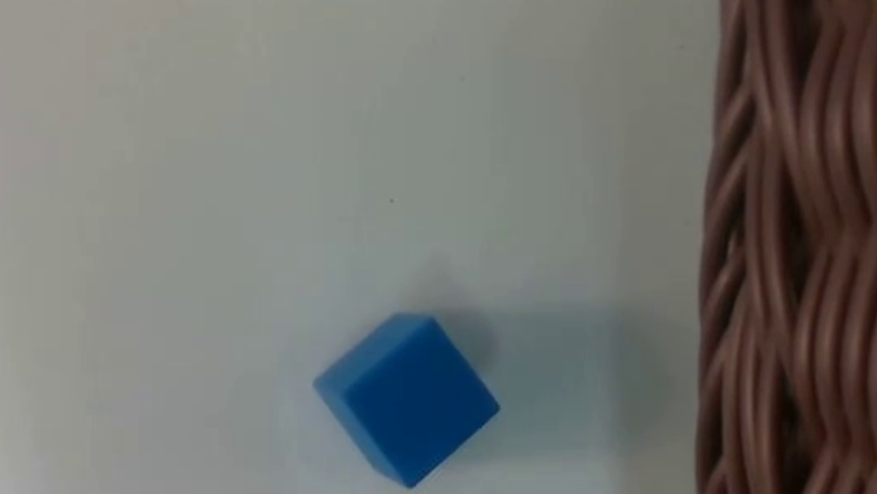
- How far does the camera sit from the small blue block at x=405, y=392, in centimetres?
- 24 centimetres.
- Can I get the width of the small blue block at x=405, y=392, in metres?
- About 0.03 metres across.
